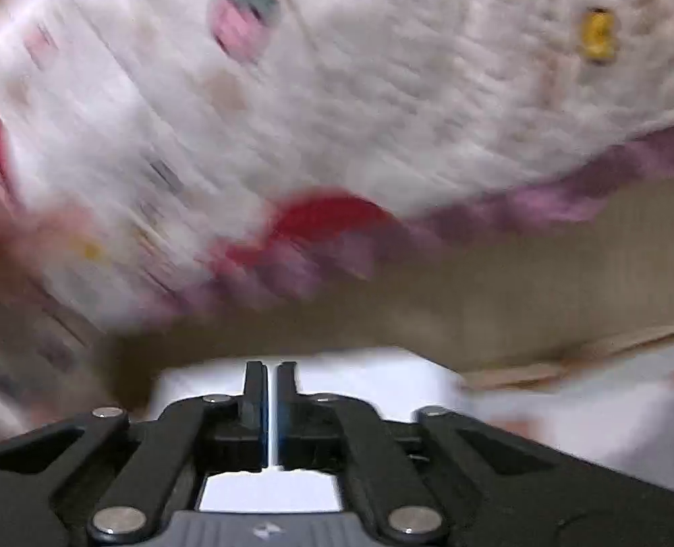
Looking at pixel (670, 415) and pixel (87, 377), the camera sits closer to pixel (670, 415).
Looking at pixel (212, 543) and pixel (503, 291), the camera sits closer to pixel (212, 543).
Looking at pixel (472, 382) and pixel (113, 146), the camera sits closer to pixel (113, 146).
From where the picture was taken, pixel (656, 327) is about 46 cm away.
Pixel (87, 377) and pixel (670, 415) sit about 61 cm from each other.
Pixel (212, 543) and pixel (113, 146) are 44 cm apart.
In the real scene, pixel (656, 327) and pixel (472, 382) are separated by 21 cm, point to point.
